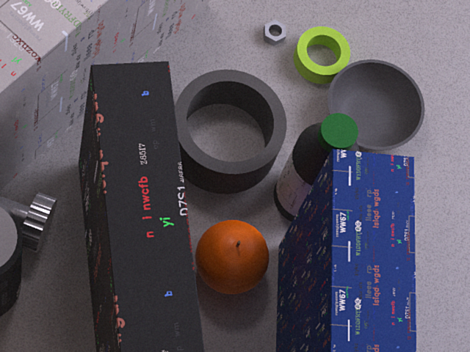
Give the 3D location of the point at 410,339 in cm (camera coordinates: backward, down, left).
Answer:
(-97.8, 11.4, -12.1)

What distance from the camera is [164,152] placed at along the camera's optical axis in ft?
3.376

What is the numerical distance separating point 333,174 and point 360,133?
0.865 feet

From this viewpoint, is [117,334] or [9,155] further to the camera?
[9,155]

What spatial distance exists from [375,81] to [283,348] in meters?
0.281

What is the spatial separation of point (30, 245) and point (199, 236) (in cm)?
14.9

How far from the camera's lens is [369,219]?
3.304 ft

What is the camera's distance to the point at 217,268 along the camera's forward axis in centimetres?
115.7

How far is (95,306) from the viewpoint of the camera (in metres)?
1.148

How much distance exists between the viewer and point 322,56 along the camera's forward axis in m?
1.301

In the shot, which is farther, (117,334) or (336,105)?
(336,105)

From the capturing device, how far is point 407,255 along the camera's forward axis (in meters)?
1.001

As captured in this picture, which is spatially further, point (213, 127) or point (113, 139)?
point (213, 127)

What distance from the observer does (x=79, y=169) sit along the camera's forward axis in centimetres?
121.5

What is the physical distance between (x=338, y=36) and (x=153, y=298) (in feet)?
1.314

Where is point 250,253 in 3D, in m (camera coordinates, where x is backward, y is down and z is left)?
(-1.159, 0.064, -0.012)

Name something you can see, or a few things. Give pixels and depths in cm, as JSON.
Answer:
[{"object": "bowl", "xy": [378, 103], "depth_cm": 128.7}, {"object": "nut", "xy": [277, 27], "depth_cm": 129.9}]

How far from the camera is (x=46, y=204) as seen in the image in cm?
115.9
